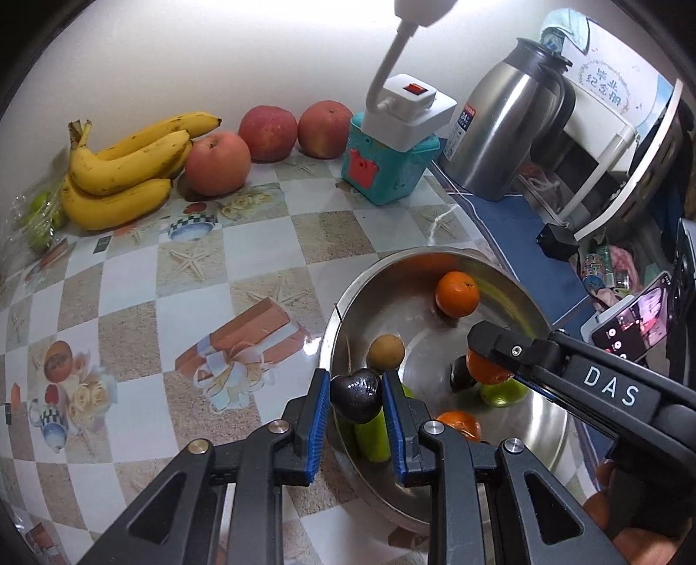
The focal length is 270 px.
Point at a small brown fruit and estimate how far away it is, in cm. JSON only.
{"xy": [385, 352], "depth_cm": 18.2}
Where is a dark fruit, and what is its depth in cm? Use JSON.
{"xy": [460, 376], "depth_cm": 19.1}
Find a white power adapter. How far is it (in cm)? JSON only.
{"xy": [413, 121], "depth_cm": 17.7}
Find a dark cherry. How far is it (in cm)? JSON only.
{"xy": [357, 400], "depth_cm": 11.6}
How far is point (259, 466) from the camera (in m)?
0.062
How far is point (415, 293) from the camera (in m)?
0.230
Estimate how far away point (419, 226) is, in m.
0.282
